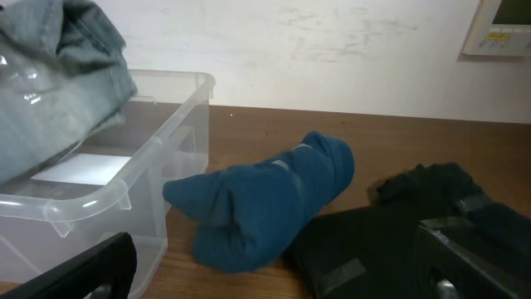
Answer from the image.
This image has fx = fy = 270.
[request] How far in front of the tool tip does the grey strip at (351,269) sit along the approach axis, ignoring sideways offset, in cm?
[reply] 8.4 centimetres or so.
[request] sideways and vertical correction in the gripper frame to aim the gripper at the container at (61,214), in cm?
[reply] You'd move 11.4 centimetres left and 2.6 centimetres down.
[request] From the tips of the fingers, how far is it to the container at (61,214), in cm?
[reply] That's about 12.7 centimetres.
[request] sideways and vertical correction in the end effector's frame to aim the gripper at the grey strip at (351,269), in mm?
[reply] Move 70 millimetres right and 107 millimetres down.
